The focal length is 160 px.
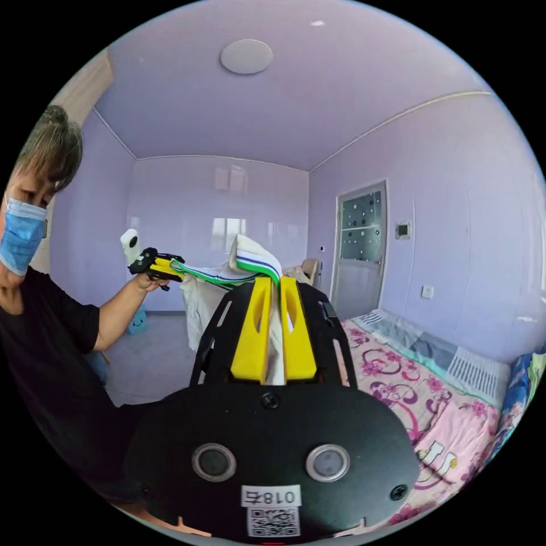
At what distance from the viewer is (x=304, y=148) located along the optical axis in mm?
1661

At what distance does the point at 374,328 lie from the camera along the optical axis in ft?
2.96

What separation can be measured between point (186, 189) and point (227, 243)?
1.02 meters

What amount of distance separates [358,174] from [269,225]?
136.8 centimetres

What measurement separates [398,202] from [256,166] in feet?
6.50

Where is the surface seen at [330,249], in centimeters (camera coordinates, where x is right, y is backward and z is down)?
(69.6, -193.0, -36.3)

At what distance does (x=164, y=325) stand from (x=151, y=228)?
54.20 inches

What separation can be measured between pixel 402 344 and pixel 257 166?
8.737ft

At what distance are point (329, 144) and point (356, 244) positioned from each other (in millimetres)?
1307

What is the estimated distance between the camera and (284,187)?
2231mm

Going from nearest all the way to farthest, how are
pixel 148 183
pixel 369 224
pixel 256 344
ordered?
pixel 256 344
pixel 369 224
pixel 148 183

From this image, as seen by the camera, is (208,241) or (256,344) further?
(208,241)

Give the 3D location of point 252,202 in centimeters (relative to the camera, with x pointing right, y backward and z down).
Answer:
(-32.7, -214.8, -108.7)

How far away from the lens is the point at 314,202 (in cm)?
222.6

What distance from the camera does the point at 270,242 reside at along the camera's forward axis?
7.554 ft

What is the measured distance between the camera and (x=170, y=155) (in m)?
1.67

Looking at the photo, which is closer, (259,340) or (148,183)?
(259,340)

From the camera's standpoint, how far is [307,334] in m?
0.07

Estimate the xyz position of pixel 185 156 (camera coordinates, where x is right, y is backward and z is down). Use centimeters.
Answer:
(-133.8, -174.9, -180.7)

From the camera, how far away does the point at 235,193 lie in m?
2.06

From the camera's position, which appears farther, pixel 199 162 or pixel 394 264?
pixel 199 162

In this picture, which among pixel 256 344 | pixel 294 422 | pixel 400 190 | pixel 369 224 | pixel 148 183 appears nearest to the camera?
pixel 294 422

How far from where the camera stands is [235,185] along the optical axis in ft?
6.70
